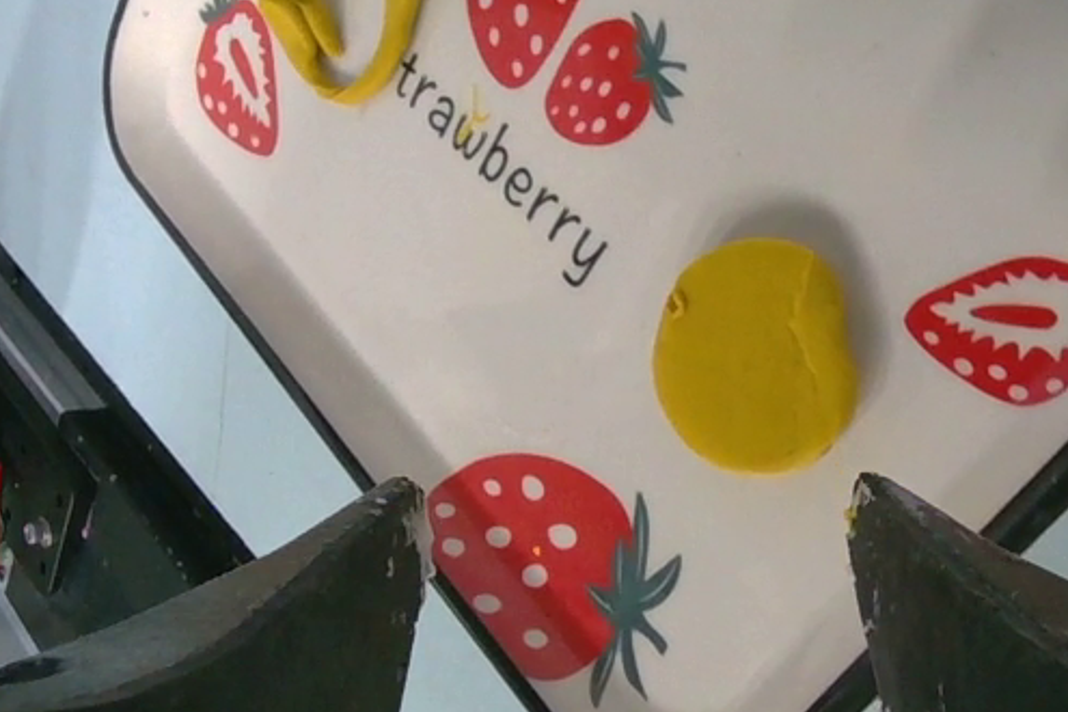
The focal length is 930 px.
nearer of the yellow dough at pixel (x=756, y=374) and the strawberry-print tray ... strawberry-print tray
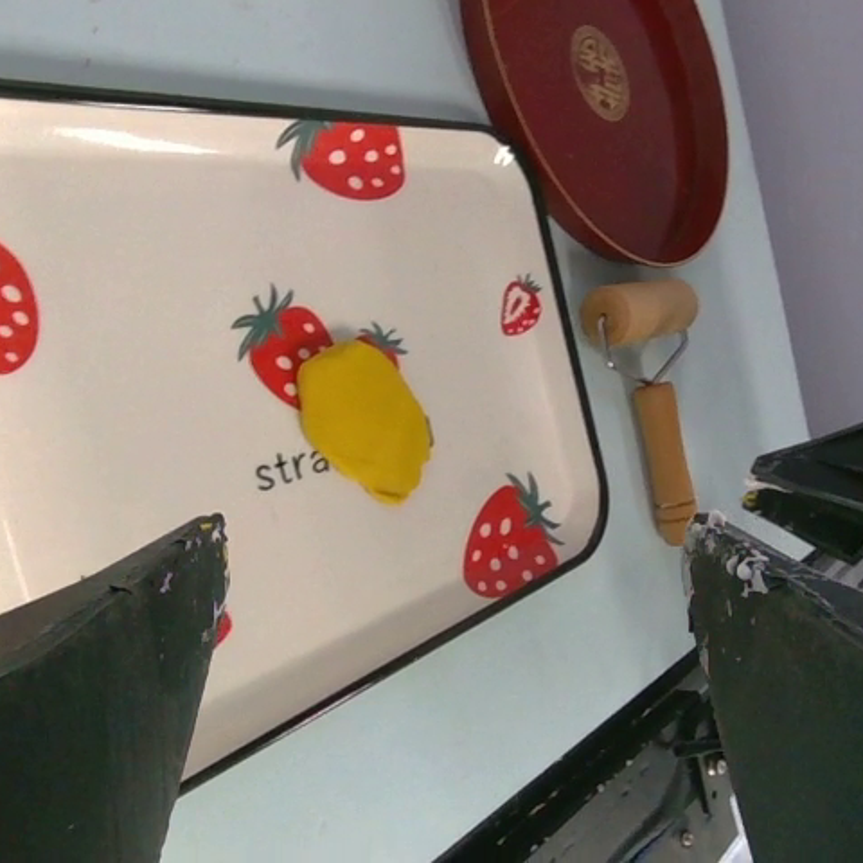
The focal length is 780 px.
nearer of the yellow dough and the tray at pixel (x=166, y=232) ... tray
